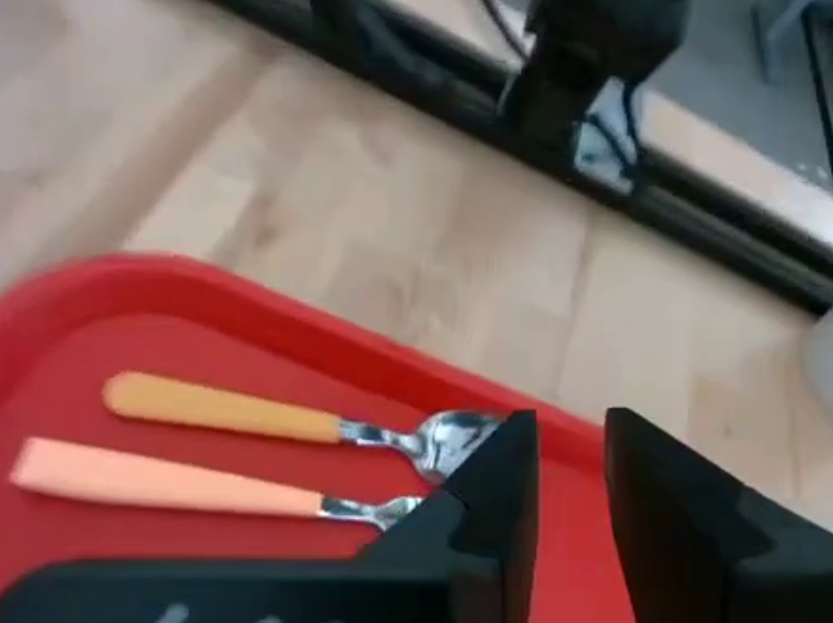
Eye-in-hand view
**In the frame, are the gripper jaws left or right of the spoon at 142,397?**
right

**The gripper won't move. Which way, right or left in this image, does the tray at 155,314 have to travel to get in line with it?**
right

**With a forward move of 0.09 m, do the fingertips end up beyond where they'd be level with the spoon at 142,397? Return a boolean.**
false

